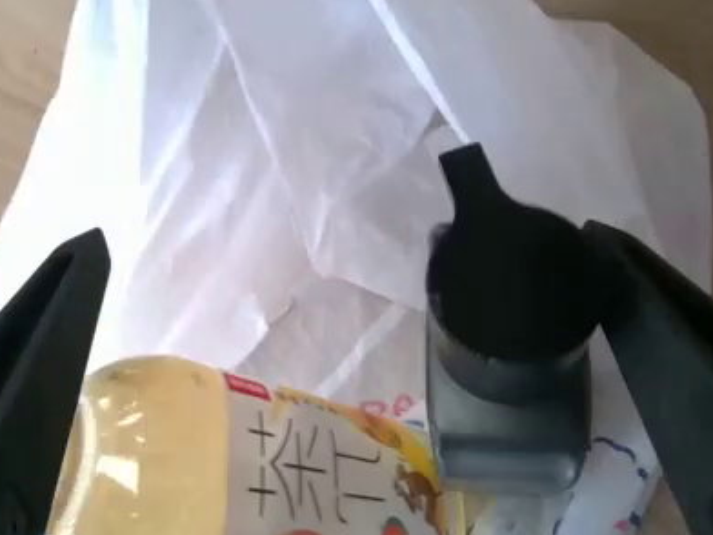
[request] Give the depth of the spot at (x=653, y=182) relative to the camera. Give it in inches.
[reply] 7.8 in or so.
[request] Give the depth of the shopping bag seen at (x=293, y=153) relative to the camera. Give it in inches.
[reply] 9.8 in or so.
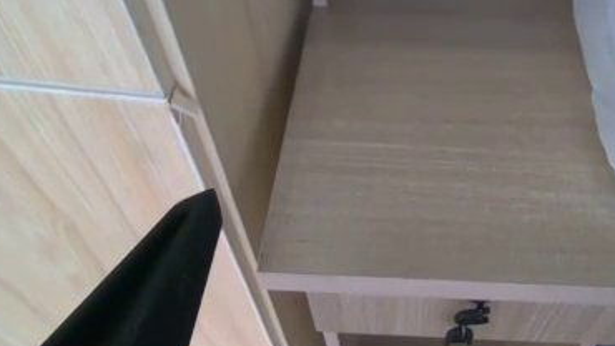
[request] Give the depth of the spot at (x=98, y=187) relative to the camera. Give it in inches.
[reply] 18.5 in or so.
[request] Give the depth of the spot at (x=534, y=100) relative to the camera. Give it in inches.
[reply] 19.2 in or so.
